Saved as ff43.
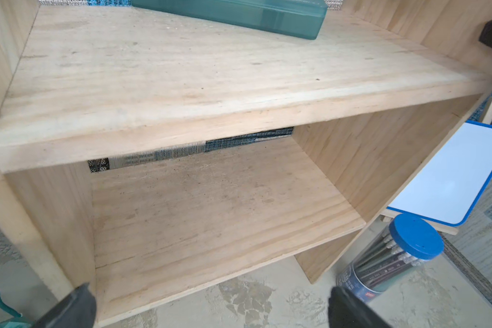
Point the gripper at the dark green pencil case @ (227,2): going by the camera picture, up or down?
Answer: Up, in the camera frame.
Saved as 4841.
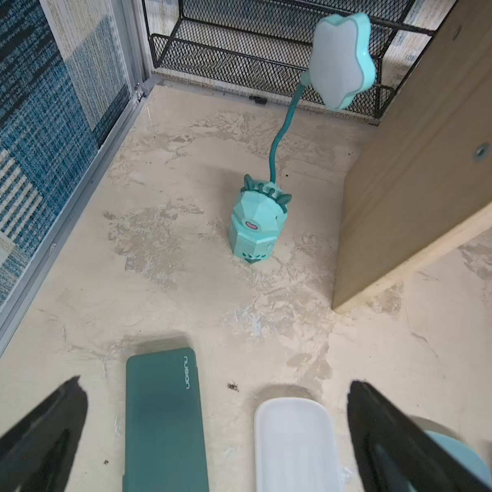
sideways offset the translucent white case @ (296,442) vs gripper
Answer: 7.6cm right to line up with the translucent white case @ (296,442).
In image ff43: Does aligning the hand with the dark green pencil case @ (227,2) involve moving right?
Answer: Yes.
